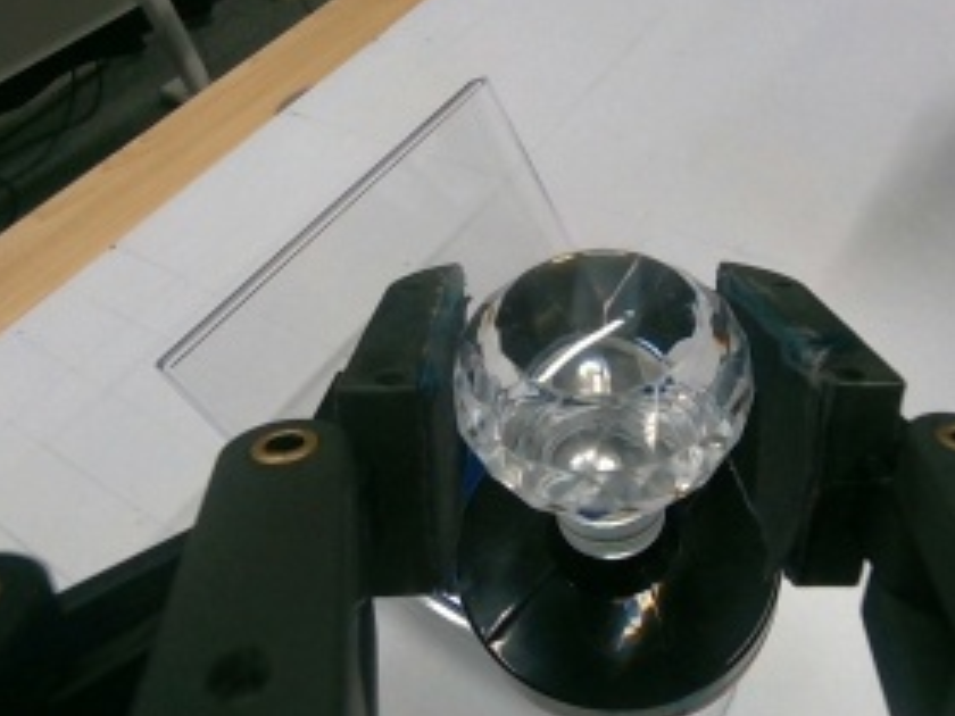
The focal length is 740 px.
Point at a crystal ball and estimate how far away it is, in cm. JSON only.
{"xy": [636, 434], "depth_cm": 8.8}
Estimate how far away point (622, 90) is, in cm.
39.3
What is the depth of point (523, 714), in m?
0.21
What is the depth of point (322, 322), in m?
0.21
